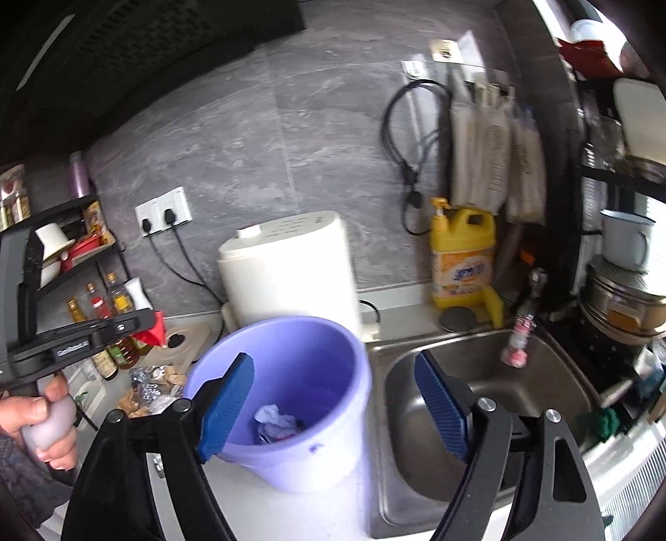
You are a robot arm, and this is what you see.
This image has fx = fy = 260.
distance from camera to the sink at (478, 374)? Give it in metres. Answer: 0.481 metres
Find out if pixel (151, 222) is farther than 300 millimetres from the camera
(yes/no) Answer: yes
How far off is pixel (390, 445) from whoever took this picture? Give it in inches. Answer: 11.5 inches
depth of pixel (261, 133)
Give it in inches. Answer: 17.8 inches
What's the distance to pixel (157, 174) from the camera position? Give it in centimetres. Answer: 48.0 centimetres
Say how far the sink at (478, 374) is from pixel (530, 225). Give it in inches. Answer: 14.2 inches
